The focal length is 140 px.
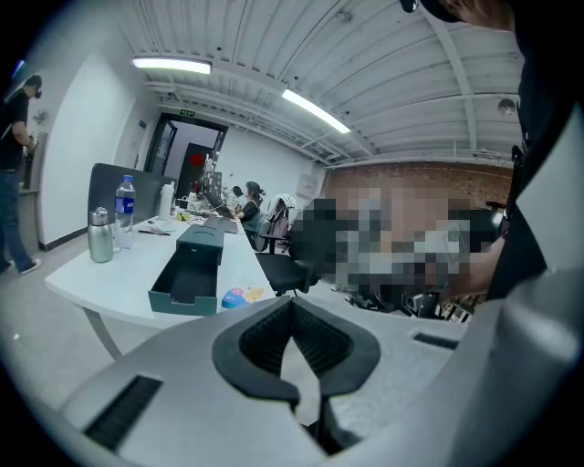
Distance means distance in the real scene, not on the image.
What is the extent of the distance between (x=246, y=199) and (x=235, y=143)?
252.6 centimetres

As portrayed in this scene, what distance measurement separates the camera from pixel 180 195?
3.238 metres

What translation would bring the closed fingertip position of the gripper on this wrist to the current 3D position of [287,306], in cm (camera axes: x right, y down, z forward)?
(-1.1, 0.4, -1.4)

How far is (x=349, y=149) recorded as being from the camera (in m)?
3.131

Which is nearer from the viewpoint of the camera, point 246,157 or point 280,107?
point 280,107

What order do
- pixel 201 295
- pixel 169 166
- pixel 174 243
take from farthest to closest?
pixel 169 166 → pixel 174 243 → pixel 201 295

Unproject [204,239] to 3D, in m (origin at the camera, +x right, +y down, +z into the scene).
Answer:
(-0.297, 0.031, 0.424)

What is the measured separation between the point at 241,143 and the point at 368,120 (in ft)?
10.200

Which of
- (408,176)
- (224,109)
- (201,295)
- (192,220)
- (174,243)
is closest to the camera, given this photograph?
(201,295)

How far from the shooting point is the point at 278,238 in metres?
1.381

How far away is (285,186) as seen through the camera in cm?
411.0

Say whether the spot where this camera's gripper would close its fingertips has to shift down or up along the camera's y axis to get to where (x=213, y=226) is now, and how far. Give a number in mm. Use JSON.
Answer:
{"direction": "up", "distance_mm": 76}

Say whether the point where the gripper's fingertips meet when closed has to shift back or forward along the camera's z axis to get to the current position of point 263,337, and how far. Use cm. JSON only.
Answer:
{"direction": "back", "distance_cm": 4.4}

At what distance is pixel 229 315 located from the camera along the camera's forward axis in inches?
2.68

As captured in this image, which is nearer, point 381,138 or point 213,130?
point 381,138

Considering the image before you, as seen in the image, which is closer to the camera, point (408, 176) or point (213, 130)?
point (408, 176)

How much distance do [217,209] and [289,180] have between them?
318.4cm

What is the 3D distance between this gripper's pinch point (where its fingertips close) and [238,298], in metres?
0.239

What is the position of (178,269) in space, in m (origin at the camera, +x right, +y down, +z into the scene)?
(-0.334, 0.116, 0.330)

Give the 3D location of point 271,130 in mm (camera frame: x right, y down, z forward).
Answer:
(-522, -2623, 3123)

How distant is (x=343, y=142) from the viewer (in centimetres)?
294.9

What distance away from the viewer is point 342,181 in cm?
370.9

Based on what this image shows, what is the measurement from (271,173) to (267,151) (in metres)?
0.650

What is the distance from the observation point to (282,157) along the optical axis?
150.44 inches

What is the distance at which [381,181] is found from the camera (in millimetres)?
2615

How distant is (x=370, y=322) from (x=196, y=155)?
182.11 inches

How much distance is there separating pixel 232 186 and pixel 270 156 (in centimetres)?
140.5
